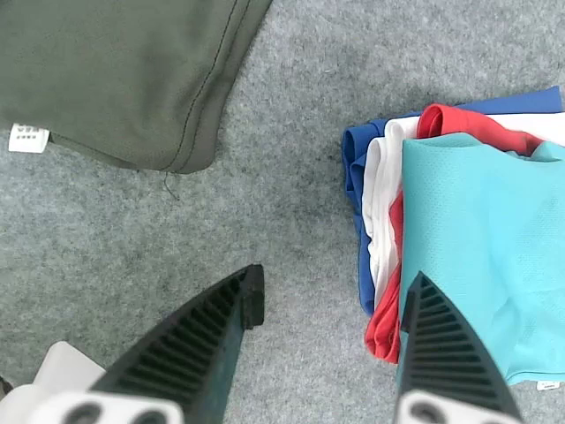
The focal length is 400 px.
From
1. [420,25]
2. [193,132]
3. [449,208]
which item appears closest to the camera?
[449,208]

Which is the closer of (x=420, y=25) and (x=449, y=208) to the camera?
(x=449, y=208)

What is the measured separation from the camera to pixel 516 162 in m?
0.190

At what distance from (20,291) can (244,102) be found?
14.5 cm

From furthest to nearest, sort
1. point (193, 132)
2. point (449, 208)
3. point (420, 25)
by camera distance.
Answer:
point (420, 25)
point (193, 132)
point (449, 208)

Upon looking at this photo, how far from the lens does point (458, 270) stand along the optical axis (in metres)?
0.185

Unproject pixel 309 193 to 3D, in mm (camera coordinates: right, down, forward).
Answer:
(11, -11, 234)

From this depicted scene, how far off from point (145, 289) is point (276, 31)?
0.155 meters

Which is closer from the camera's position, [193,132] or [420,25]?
[193,132]

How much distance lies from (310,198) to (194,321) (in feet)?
0.465

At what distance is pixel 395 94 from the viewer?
24.4 cm

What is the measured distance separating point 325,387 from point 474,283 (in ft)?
0.393

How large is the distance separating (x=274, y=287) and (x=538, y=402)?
24.3cm

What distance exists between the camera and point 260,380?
234 mm

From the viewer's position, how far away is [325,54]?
8.98 inches

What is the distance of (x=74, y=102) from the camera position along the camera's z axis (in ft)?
0.629

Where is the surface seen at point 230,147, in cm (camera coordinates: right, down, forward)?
(-3.3, -3.5, 21.7)

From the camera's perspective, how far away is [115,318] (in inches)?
8.07

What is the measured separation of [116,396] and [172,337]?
0.83 inches

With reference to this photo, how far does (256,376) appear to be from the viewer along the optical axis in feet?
0.762

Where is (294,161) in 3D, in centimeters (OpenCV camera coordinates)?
(0.2, -2.9, 22.9)

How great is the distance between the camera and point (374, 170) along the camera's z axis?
222mm

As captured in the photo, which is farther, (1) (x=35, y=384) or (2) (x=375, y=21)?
(2) (x=375, y=21)
